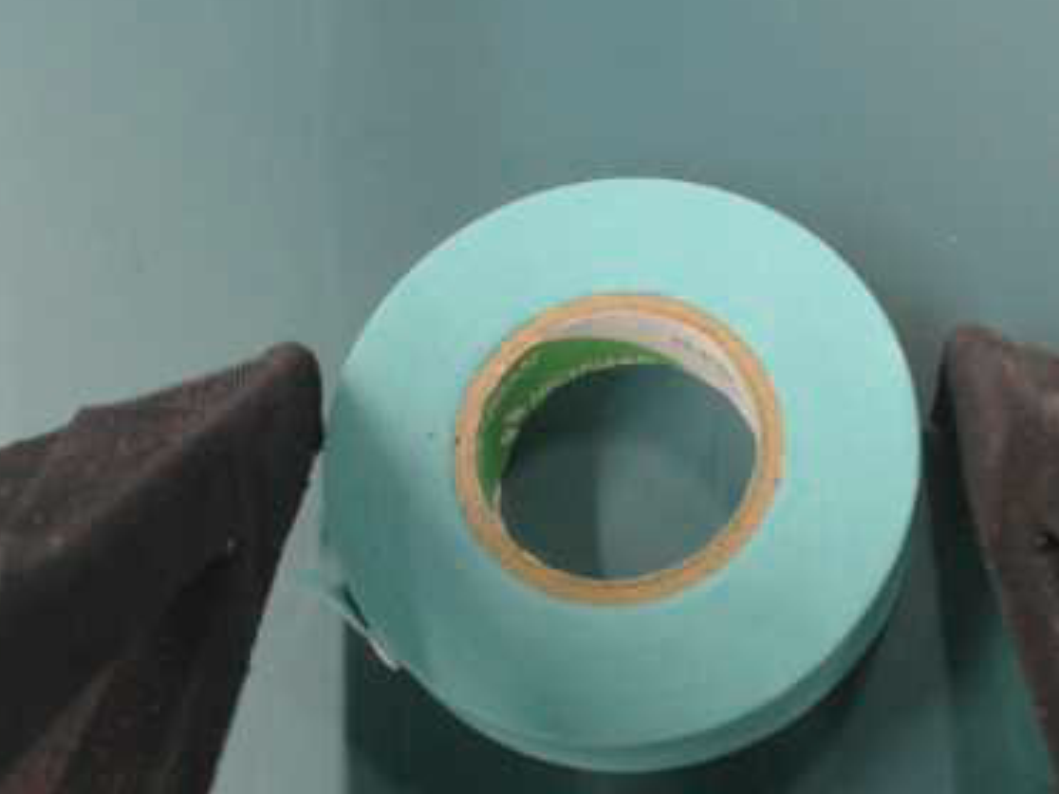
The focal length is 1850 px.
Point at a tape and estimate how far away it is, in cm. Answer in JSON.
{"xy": [684, 664], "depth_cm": 15.5}
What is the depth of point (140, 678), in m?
0.13
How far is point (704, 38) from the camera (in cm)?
19.5
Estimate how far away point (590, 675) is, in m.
0.16
